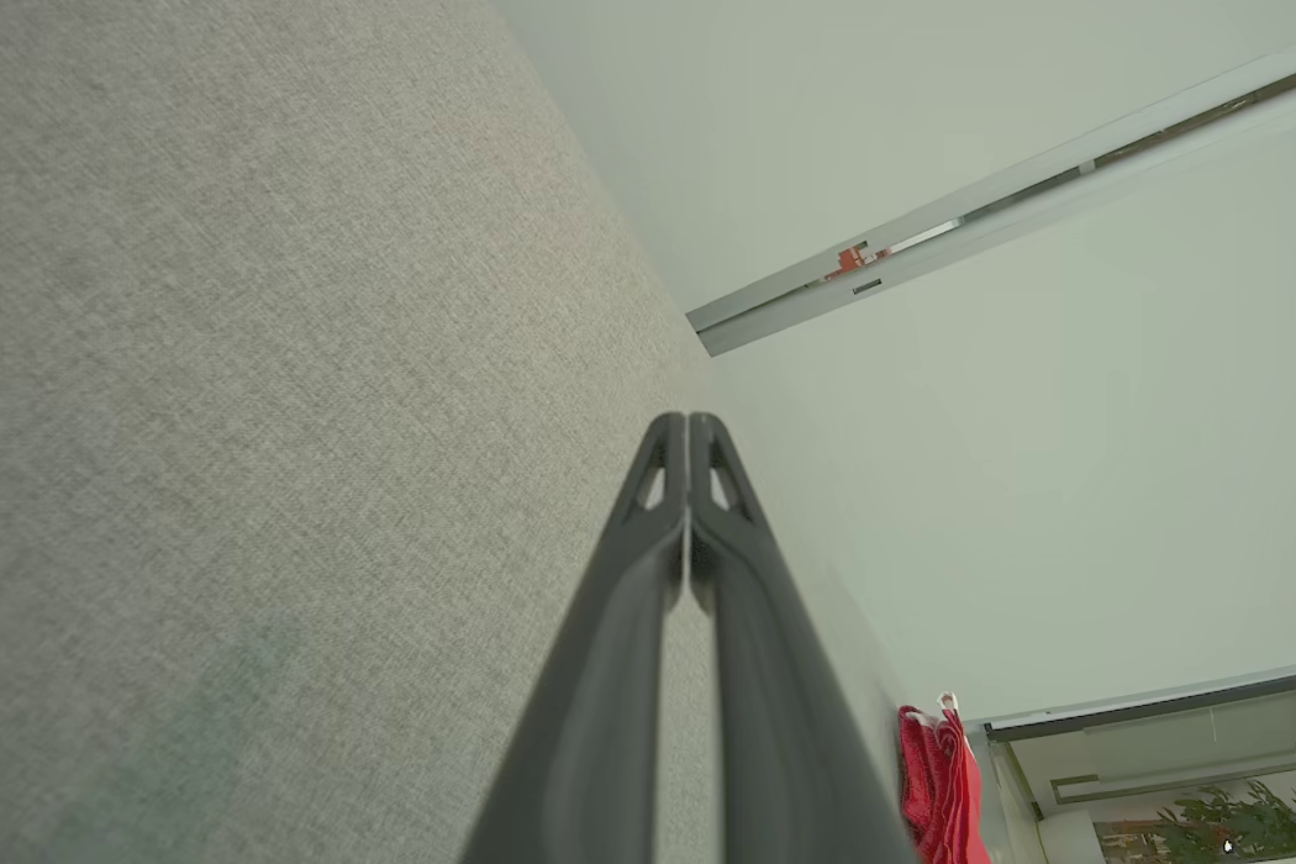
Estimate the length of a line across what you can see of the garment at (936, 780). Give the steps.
True size ≈ 6.3 cm
Edge pixels: (903, 784), (980, 777)
Apparent size = sqrt((980 - 903)^2 + (784 - 777)^2) = 77 px
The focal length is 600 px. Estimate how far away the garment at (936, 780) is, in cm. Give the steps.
Distance = focal length * true size / apparent size = 600 * 6.3 / 77 = 49.1 cm
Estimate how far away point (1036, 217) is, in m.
0.665
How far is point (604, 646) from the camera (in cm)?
6.1
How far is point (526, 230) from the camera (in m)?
0.290
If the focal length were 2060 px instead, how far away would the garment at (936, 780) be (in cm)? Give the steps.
Distance = focal length * true size / apparent size = 2060 * 6.3 / 77 = 168.5 cm
